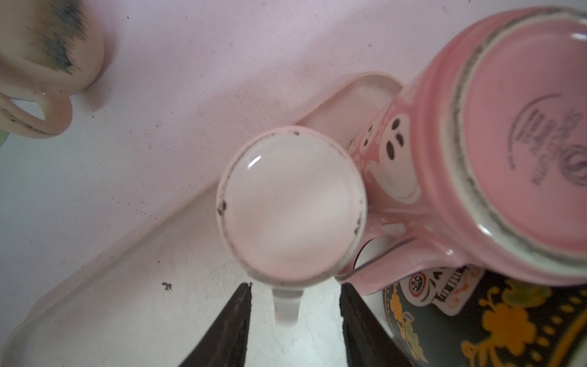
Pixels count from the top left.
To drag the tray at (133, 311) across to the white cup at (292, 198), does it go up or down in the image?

up

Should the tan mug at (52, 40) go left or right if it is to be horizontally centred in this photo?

right

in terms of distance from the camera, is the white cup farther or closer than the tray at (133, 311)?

closer

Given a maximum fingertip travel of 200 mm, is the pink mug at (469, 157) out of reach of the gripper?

no

